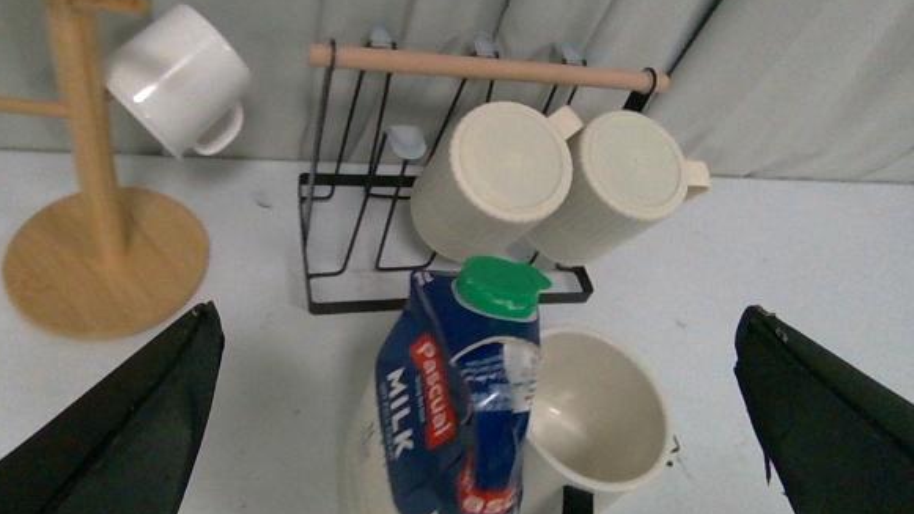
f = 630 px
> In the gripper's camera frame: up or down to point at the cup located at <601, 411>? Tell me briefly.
Down from the camera's view.
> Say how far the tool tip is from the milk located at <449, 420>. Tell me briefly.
About 16.4 cm straight-line.
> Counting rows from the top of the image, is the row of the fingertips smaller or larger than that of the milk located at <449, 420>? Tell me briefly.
The row number is smaller for the fingertips.
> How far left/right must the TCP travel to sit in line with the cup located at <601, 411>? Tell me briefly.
10.8 cm to the right.
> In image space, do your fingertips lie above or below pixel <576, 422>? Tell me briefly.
The fingertips appear above pixel <576, 422> in the shot.
